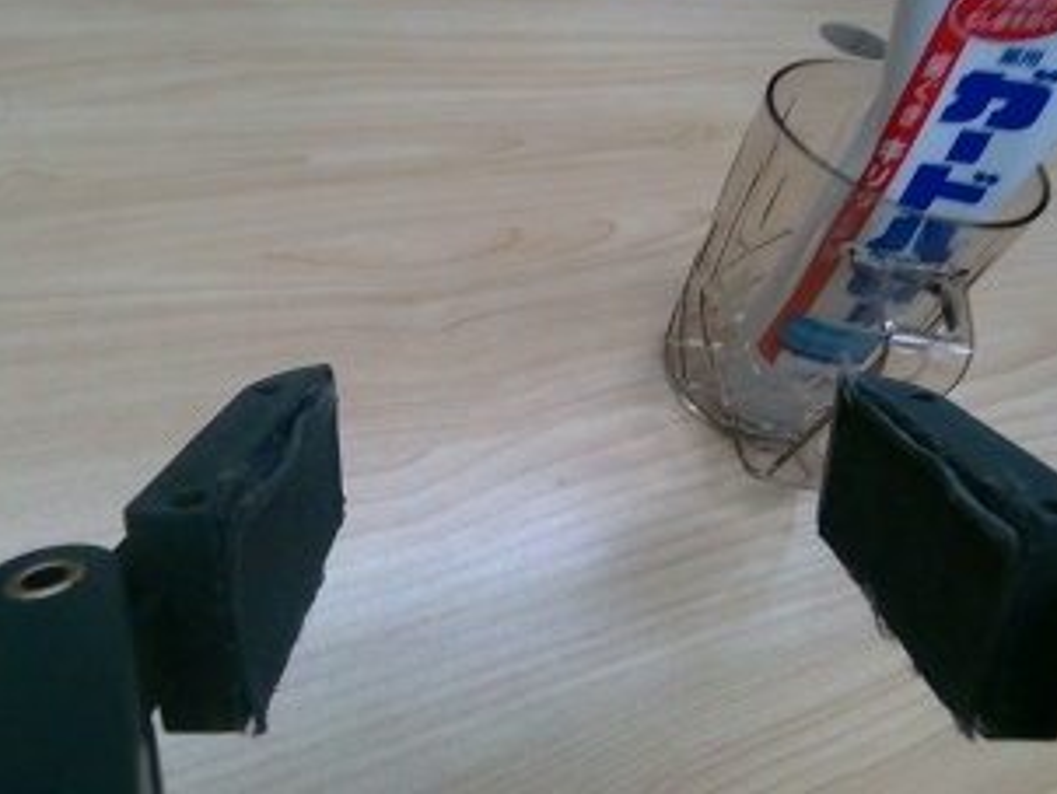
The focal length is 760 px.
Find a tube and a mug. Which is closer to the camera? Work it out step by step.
Tube: pixel (974, 113), depth ≈ 16.9 cm
Mug: pixel (824, 306), depth ≈ 20.5 cm
Depths: 16.9 < 20.5
Answer: tube
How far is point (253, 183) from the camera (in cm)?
29.7
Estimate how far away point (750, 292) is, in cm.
22.1
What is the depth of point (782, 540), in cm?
23.2
